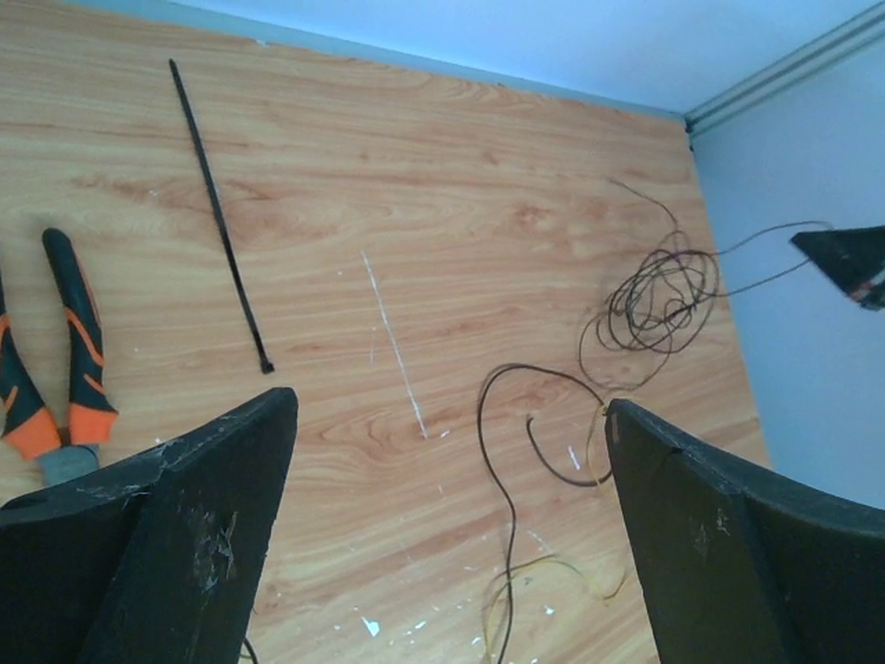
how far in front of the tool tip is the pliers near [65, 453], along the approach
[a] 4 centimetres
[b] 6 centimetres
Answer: b
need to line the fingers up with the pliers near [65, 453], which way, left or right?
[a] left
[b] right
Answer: a
